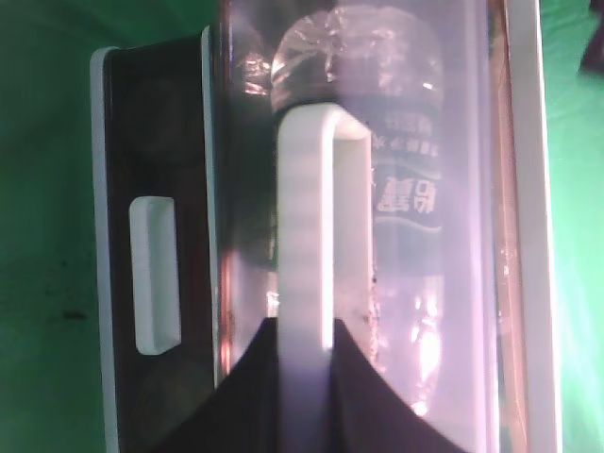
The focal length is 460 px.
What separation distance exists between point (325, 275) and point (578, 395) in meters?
0.456

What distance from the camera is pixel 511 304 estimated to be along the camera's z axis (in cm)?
24.9

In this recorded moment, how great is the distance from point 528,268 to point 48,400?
28.2 centimetres

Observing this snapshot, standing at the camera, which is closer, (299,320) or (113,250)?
(299,320)

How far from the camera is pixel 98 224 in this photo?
12.56 inches

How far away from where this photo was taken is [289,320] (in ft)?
0.307

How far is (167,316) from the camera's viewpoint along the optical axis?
0.289 metres

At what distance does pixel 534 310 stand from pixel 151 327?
0.705ft

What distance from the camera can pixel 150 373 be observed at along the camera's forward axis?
0.307 meters

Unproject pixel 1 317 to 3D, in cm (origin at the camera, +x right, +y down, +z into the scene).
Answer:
(-16.3, 5.8, 25.2)

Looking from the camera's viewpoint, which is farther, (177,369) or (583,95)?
(583,95)

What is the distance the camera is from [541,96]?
24.2 centimetres

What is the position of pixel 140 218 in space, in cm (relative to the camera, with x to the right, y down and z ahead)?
(-9.8, 0.5, 27.9)

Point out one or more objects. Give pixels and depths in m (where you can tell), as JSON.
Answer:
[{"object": "water bottle", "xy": [407, 226]}, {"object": "drawer", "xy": [510, 236], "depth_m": 0.248}]

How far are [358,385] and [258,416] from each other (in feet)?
0.063

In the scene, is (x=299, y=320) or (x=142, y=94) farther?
(x=142, y=94)

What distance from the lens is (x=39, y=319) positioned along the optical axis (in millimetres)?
274

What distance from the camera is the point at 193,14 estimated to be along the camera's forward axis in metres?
0.467
